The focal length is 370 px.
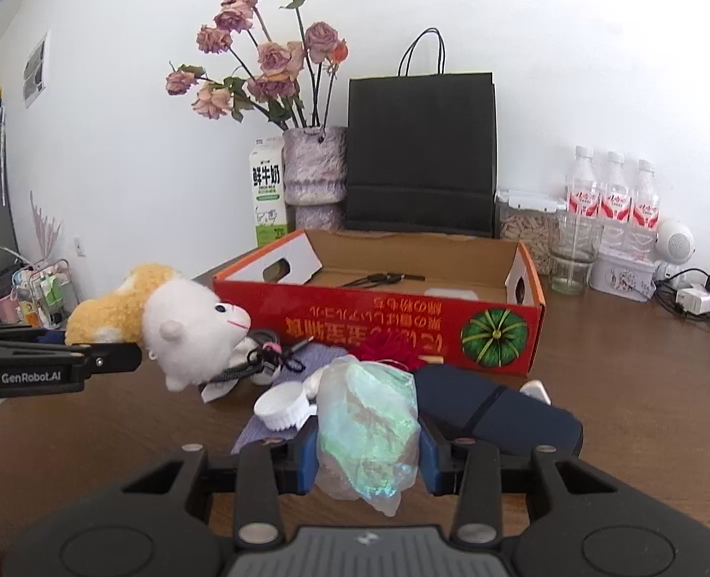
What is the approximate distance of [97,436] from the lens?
0.814ft

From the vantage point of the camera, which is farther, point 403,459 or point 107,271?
point 107,271

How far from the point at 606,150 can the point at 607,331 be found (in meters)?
0.371

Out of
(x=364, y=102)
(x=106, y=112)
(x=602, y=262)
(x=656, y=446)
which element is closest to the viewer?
(x=656, y=446)

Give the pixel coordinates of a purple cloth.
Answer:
(319, 363)

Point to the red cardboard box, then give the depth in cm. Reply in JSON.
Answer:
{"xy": [494, 325], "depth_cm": 29.9}

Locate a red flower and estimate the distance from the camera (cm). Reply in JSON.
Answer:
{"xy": [386, 347], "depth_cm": 29.0}

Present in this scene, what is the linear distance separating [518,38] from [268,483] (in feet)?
2.479

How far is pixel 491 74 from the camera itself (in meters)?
0.473

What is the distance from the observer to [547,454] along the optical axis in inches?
3.02

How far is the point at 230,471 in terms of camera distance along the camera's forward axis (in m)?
0.080

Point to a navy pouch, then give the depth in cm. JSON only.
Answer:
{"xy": [499, 416], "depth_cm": 22.3}

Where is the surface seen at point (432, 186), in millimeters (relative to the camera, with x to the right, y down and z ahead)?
(125, -170, 589)

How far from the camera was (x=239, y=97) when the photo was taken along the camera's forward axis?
61.6 centimetres

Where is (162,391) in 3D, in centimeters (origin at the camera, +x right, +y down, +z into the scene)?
(-18.6, 9.3, 31.2)

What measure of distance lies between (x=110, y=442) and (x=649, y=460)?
43.5cm

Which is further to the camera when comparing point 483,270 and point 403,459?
point 483,270

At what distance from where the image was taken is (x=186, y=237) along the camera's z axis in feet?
3.341

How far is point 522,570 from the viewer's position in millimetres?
39

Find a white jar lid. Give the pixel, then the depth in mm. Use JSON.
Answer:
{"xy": [281, 406], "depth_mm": 251}

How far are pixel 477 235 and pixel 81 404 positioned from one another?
1.950 ft

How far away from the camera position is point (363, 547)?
4.7 centimetres
